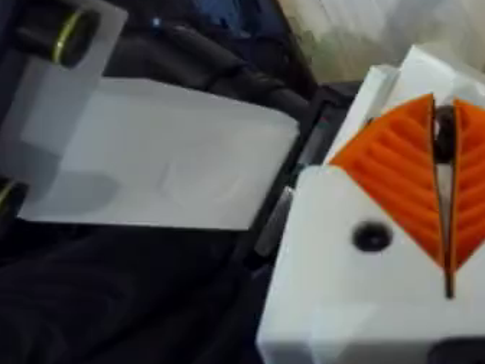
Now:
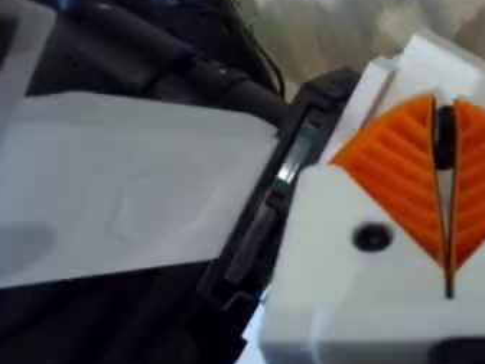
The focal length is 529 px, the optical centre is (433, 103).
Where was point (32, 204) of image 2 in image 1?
[109, 161]
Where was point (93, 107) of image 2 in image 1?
[157, 93]
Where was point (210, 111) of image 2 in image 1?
[248, 106]
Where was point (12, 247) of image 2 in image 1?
[93, 194]
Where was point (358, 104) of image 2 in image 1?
[361, 106]
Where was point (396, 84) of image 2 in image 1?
[397, 88]
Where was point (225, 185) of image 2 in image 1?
[258, 167]
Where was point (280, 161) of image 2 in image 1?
[300, 150]
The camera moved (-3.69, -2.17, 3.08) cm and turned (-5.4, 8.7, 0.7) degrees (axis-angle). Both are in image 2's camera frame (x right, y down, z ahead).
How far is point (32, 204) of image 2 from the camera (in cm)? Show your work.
Match in image 1: (109, 161)
Lens distortion: small
Without the rotation = (109, 161) rotated by (5.4, -8.7, -0.7) degrees = (-10, 119)
Shift in y = 119 - 204 = -85 px
Pixels from centre = 119 - 103 = 16 px
Depth = (focal length * move down - pixels from centre * move ahead) / shift = (529 * (-2.17) - 16 * 3.08) / (-85) = (-1147.93 - 49.28) / (-85) = -1197.21 / (-85) = 14.1 cm
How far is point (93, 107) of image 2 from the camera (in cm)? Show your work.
Match in image 1: (157, 93)
Lens distortion: small
Without the rotation = (157, 93) rotated by (5.4, -8.7, -0.7) degrees = (42, 44)
Shift in y = 44 - 107 = -63 px
Pixels from centre = 44 - 103 = -59 px
Depth = (focal length * move down - pixels from centre * move ahead) / shift = (529 * (-2.17) - (-59) * 3.08) / (-63) = (-1147.93 - (-181.72)) / (-63) = -966.21 / (-63) = 15.3 cm
